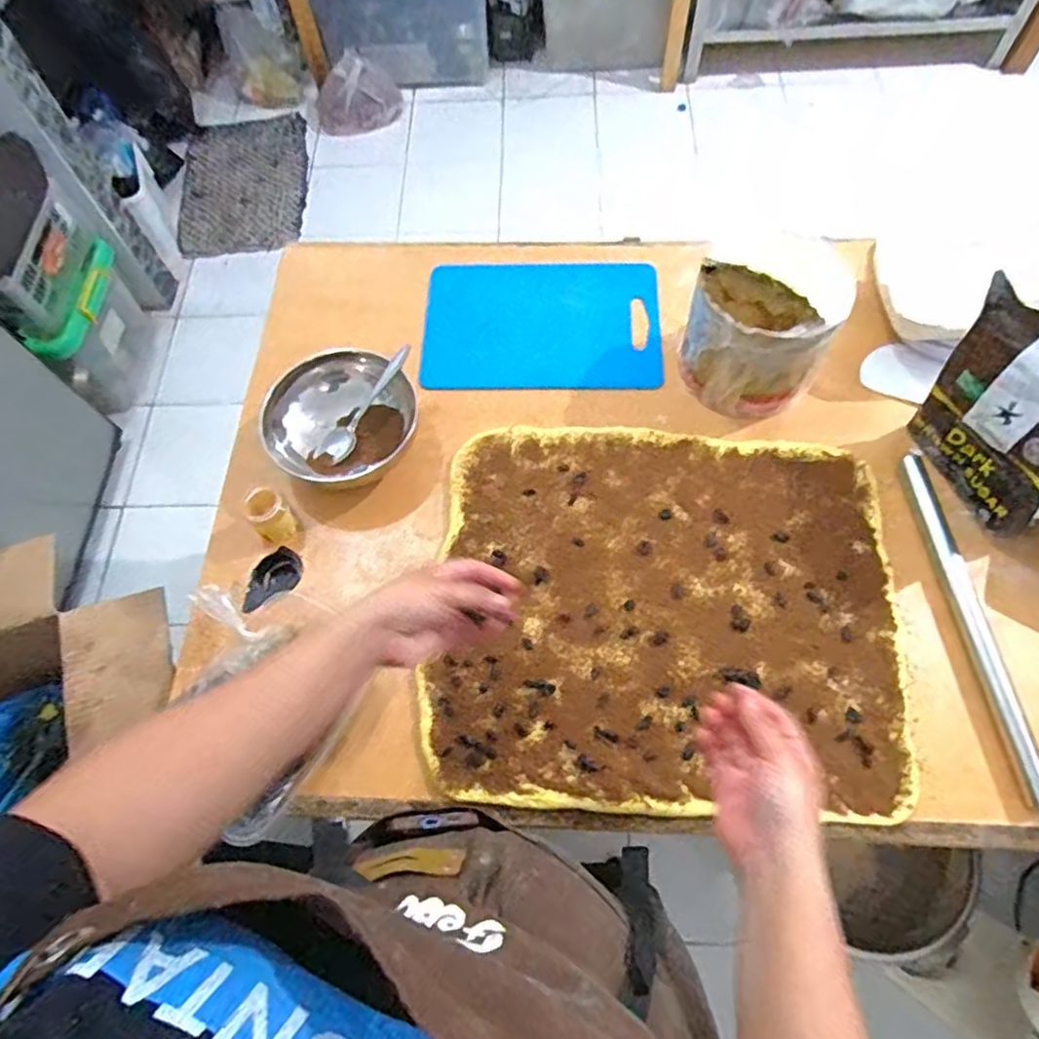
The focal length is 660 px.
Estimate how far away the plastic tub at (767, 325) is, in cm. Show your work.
Edge pixels: (765, 230), (765, 419)
Real size ≈ 20.5 cm
Size in the image = 419 - 230 = 189 px
Distance from the camera = focal length * real size / size in the image = 660 * 20.5 / 189 = 71.6 cm
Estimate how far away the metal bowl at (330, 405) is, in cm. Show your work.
Edge pixels: (259, 415), (417, 415)
Real size ≈ 17.9 cm
Size in the image = 417 - 259 = 158 px
Distance from the camera = focal length * real size / size in the image = 660 * 17.9 / 158 = 74.8 cm
